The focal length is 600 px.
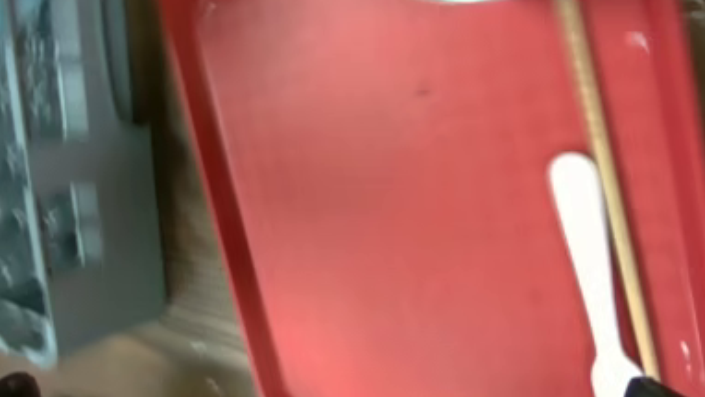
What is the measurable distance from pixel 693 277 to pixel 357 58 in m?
0.211

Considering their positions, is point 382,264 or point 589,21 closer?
point 589,21

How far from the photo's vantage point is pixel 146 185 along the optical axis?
0.471 m

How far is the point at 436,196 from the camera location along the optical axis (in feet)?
1.151

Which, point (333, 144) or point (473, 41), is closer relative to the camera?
point (473, 41)

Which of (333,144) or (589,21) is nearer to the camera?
(589,21)

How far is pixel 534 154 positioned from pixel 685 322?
0.108 metres

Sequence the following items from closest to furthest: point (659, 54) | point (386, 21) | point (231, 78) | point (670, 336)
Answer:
point (659, 54)
point (670, 336)
point (386, 21)
point (231, 78)

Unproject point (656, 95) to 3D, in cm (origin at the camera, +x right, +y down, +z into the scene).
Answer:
(14.1, -4.8, 28.2)

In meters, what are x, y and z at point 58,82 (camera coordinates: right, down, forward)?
(-0.209, -0.083, 0.415)

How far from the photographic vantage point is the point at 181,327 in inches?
19.48

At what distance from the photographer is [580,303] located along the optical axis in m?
0.320

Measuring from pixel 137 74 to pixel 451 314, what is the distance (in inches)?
11.57

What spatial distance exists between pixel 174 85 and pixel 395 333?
0.240m

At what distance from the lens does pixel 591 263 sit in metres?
0.308

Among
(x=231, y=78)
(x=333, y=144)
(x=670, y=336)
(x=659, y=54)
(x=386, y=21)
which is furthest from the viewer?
(x=231, y=78)

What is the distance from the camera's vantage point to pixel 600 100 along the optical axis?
294 millimetres

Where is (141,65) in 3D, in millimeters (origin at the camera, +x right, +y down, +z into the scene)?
(-164, -103, 455)

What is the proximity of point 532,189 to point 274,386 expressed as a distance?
0.247 meters

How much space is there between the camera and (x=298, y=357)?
1.422 feet

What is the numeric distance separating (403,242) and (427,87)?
95 millimetres

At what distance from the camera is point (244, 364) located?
46.5 cm

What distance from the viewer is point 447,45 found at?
328mm
